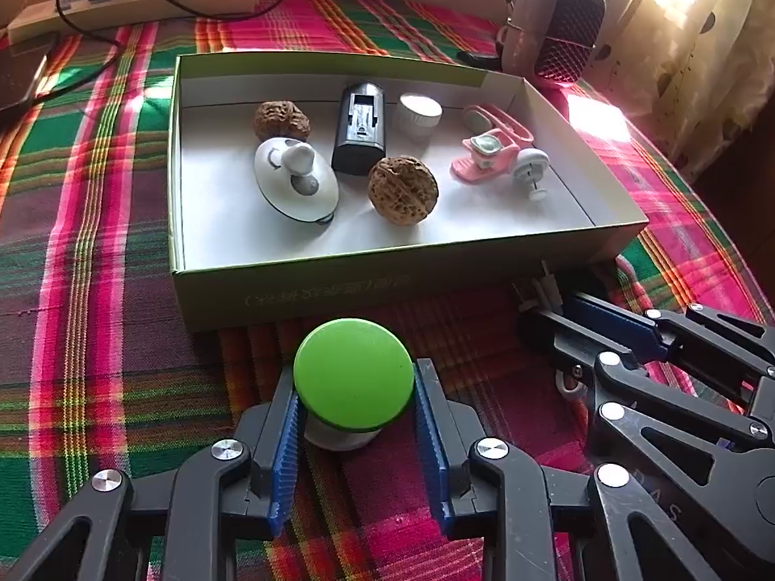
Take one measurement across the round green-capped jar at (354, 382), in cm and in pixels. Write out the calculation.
Actual size ≈ 3.2 cm
Edges: (298, 394), (413, 370)
Size in the image = √((413 − 298)² + (394 − 370)²) = 117 px
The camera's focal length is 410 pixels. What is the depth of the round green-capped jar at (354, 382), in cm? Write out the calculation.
Depth = focal length × actual size / size in the image = 410 × 3.2 / 117 = 11.2 cm
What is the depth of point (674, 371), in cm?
17.4
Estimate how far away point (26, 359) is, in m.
0.110
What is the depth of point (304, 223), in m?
0.174
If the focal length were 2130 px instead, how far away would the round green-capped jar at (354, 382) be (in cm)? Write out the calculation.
Depth = focal length × actual size / size in the image = 2130 × 3.2 / 117 = 58.3 cm
